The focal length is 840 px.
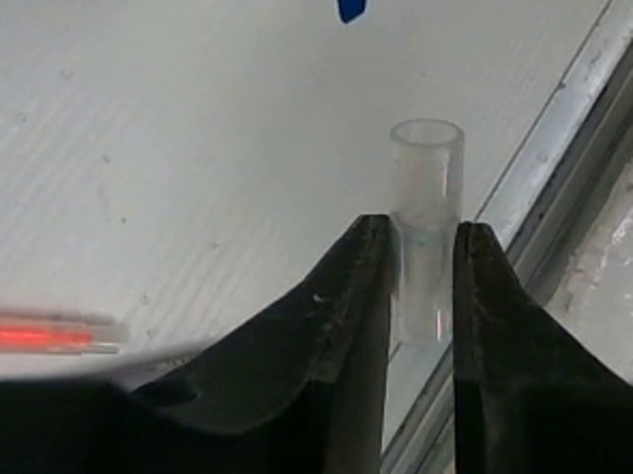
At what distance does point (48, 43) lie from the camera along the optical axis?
0.793 ft

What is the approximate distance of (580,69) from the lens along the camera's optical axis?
31.3 centimetres

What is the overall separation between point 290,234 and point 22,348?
8.5 cm

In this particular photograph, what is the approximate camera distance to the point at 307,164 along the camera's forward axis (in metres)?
0.279

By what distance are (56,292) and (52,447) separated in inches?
9.18

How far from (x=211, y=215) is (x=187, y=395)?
19.6 centimetres

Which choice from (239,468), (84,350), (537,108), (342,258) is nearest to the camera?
(239,468)

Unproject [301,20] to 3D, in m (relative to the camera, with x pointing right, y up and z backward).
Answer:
(-0.005, 0.069, -0.266)

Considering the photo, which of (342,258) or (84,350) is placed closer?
(342,258)

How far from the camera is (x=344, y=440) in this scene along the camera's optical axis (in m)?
0.089

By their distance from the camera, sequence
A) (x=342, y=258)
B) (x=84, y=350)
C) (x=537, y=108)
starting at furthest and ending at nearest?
1. (x=537, y=108)
2. (x=84, y=350)
3. (x=342, y=258)

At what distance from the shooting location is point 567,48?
0.307m

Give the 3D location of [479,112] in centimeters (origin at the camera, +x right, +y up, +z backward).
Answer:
(5.9, 4.5, -29.9)

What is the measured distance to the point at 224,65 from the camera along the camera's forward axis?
0.856 ft

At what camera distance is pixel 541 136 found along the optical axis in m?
0.314

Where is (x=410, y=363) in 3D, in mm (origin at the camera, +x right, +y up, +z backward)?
(36, -47, -317)

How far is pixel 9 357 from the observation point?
260 mm

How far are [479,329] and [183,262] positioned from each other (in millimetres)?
187

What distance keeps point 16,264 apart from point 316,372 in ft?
0.619

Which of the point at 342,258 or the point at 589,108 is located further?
the point at 589,108

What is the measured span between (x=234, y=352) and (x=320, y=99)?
193mm

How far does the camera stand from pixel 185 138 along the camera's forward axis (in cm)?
26.2
